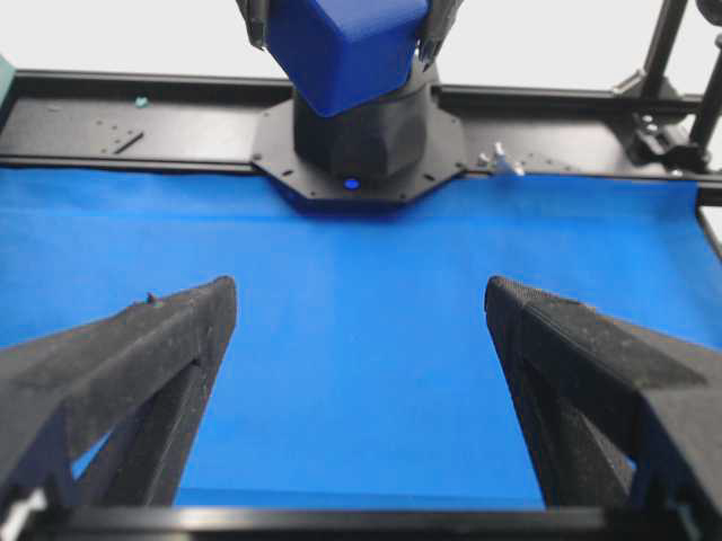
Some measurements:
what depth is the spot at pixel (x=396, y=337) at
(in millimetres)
529 millimetres
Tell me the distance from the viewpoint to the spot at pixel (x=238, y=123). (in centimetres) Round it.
76 centimetres
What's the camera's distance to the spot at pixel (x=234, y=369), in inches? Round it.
20 inches
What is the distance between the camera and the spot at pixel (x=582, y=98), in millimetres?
779 millimetres
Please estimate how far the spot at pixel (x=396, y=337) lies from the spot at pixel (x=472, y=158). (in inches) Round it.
10 inches
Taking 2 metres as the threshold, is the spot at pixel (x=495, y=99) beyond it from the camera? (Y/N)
N
